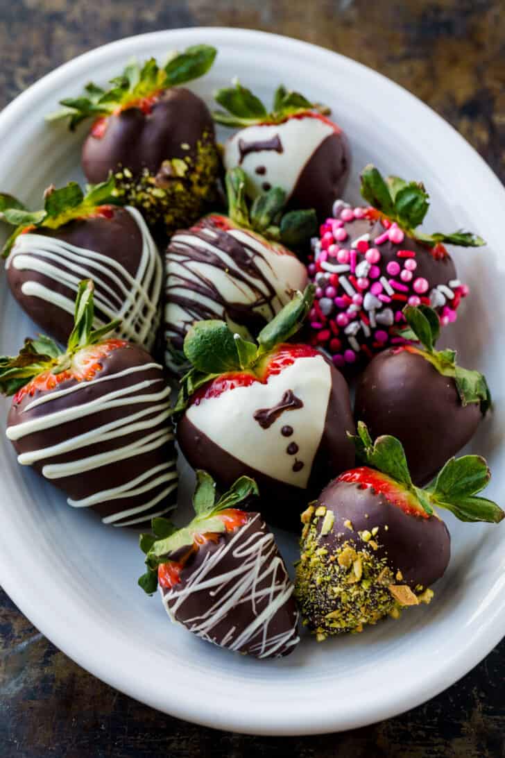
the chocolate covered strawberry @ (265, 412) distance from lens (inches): 11.8
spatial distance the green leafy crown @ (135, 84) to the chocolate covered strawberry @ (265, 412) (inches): 3.9
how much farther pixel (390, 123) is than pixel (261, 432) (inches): 2.8
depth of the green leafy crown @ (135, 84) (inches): 13.4
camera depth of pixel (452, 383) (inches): 12.4
